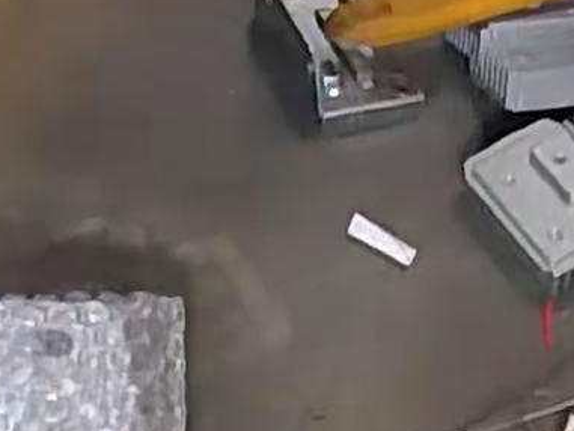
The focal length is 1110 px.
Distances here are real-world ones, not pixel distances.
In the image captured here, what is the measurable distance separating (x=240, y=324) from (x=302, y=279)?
0.023 meters

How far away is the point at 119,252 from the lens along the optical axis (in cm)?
30.8

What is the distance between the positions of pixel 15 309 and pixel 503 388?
12.8 cm

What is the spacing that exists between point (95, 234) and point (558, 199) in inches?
5.17

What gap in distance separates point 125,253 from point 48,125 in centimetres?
4.9

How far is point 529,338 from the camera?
1.001 ft

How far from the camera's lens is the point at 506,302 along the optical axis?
0.314m

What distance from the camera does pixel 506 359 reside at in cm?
29.9

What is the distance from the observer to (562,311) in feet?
1.012

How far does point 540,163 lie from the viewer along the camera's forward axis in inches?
12.64

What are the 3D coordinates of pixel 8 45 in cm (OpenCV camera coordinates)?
(-8.7, -5.3, 35.1)

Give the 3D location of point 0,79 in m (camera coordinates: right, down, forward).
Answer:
(-0.086, -0.041, 0.338)

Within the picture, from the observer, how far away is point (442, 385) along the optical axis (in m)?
0.290

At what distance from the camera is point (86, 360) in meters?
0.247

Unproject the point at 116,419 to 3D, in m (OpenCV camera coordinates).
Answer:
(-0.037, 0.044, 0.236)

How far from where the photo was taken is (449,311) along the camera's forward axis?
1.013 ft
